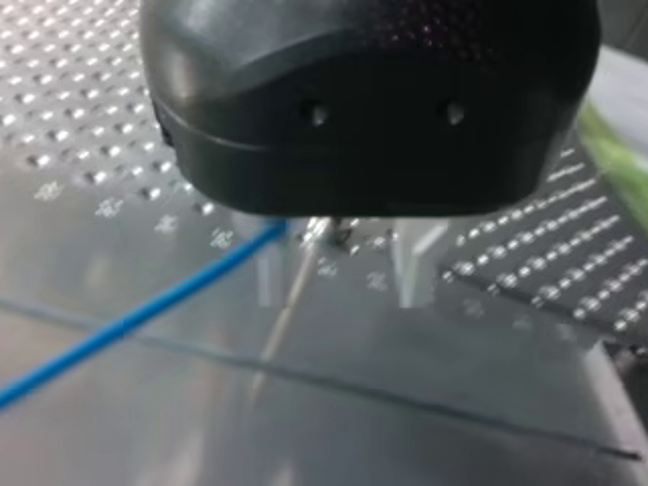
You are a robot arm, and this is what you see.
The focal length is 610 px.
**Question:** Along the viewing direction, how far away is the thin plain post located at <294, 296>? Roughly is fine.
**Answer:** Depth: 0.21 m.

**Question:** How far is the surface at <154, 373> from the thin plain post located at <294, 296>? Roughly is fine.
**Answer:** It comes to 0.06 m.

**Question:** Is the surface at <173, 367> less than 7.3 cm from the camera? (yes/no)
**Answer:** No.

